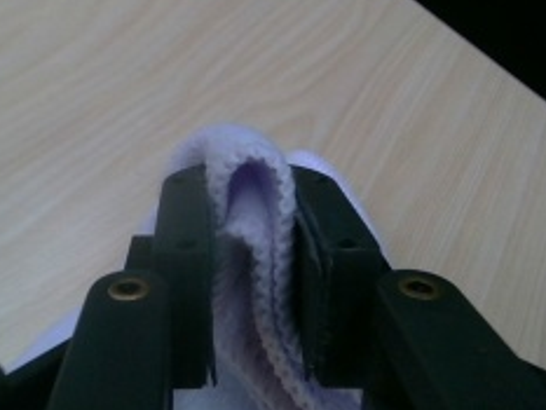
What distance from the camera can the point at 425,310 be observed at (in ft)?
0.23

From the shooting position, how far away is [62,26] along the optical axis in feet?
0.82

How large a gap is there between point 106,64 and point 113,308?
0.706 ft

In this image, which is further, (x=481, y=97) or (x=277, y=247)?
(x=481, y=97)

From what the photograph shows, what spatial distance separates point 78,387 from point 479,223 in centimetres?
29.9

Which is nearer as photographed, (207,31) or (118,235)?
(118,235)

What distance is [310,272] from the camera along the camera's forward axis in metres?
0.09

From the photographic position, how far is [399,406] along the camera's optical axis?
70 millimetres

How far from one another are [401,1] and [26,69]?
308 millimetres

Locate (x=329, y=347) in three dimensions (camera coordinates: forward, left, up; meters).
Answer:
(0.081, -0.008, -0.022)

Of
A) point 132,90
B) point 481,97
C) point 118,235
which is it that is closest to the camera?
point 118,235

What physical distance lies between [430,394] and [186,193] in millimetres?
53

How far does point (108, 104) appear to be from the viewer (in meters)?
0.24

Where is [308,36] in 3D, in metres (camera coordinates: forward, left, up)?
(0.340, -0.023, 0.112)

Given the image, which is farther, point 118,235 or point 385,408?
point 118,235

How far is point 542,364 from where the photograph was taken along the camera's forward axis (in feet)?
0.92

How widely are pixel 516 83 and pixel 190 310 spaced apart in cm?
41.8

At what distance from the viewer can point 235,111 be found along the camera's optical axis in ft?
0.90

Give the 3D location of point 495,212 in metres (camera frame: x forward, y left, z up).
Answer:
(0.329, -0.132, -0.004)

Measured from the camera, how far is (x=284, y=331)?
0.308 ft

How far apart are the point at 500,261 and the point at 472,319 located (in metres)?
0.26

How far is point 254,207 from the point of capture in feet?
0.32

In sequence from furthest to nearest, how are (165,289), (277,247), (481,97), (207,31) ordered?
(481,97)
(207,31)
(277,247)
(165,289)
